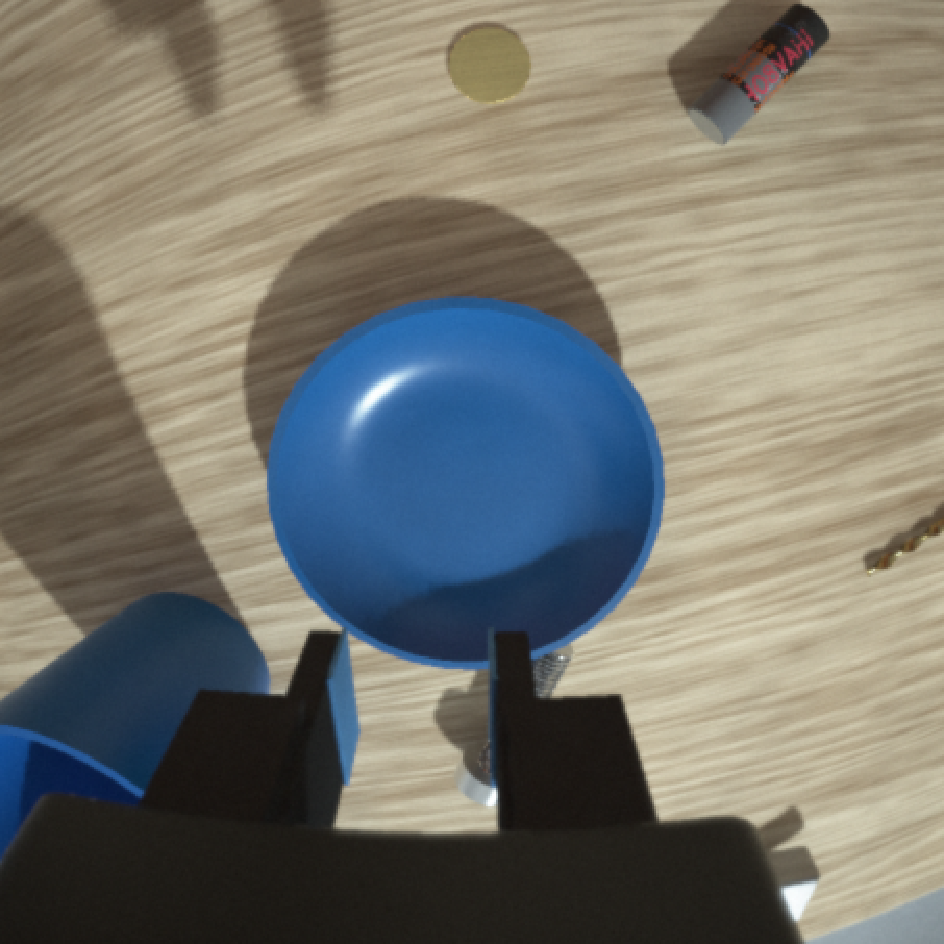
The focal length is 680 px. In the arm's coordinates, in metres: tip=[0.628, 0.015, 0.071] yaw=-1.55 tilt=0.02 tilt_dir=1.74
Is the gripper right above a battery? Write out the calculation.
Battery: pixel (759, 73)
Going straight down, the gripper lands at: (448, 500)
Error right in the picture ≈ 0.085 m
Error up in the picture ≈ 0.125 m
Picture right, in the arm's axes = (cos(yaw), sin(yaw)) = (cos(-1.55), sin(-1.55)) = (0.021, -1.000)
Picture up, in the arm's axes = (-sin(yaw), cos(yaw)) = (1.000, 0.021)
Move = error right × picture right + error up × picture up = 0.085 × (0.021, -1.000) + 0.125 × (1.000, 0.021) = (0.127, -0.082) m
Target = tip + move = (0.628, 0.015) + (0.127, -0.082) = (0.755, -0.067) m
Length of the move = √(0.127² + (-0.082)²) = 0.151 m
Lined up (within 0.02 m)? 0.151 ≥ 0.02, so no
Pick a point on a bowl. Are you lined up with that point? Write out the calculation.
Bowl: pixel (465, 480)
Going straight down, the gripper lands at: (448, 500)
Error right in the picture ≈ 0.005 m
Error up in the picture ≈ 0.007 m
Picture right, in the arm's axes = (cos(yaw), sin(yaw)) = (cos(-1.55), sin(-1.55)) = (0.021, -1.000)
Picture up, in the arm's axes = (-sin(yaw), cos(yaw)) = (1.000, 0.021)
Move = error right × picture right + error up × picture up = 0.005 × (0.021, -1.000) + 0.007 × (1.000, 0.021) = (0.007, -0.005) m
Target = tip + move = (0.628, 0.015) + (0.007, -0.005) = (0.635, 0.010) m
Length of the move = √(0.007² + (-0.005)²) = 0.009 m
Lined up (within 0.02 m)? 0.009 < 0.02, so yes
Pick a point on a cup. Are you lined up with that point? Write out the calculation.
Cup: pixel (98, 713)
Going straight down, the gripper lands at: (448, 500)
Error right in the picture ≈ -0.084 m
Error up in the picture ≈ -0.028 m
Picture right, in the arm's axes = (cos(yaw), sin(yaw)) = (cos(-1.55), sin(-1.55)) = (0.021, -1.000)
Picture up, in the arm's axes = (-sin(yaw), cos(yaw)) = (1.000, 0.021)
Move = error right × picture right + error up × picture up = -0.084 × (0.021, -1.000) + (-0.028) × (1.000, 0.021) = (-0.030, 0.083) m
Target = tip + move = (0.628, 0.015) + (-0.030, 0.083) = (0.598, 0.098) m
Length of the move = √((-0.030)² + 0.083²) = 0.088 m
Lined up (within 0.02 m)? 0.088 ≥ 0.02, so no
